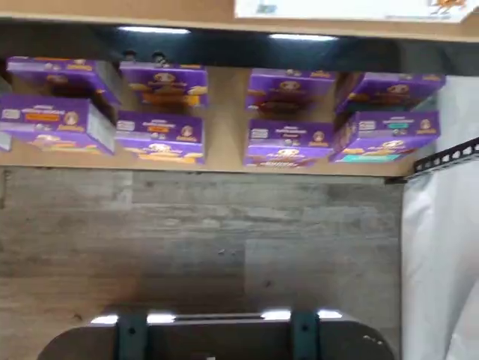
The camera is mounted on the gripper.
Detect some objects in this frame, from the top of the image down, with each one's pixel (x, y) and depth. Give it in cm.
purple snack box: [63, 76]; 76.7 cm
purple snack box: [156, 84]; 82.1 cm
purple snack box: [269, 90]; 81.9 cm
purple snack box: [355, 91]; 82.6 cm
purple snack box: [49, 124]; 72.9 cm
purple snack box: [152, 136]; 73.2 cm
purple snack box: [367, 136]; 75.8 cm
purple snack box: [273, 143]; 74.2 cm

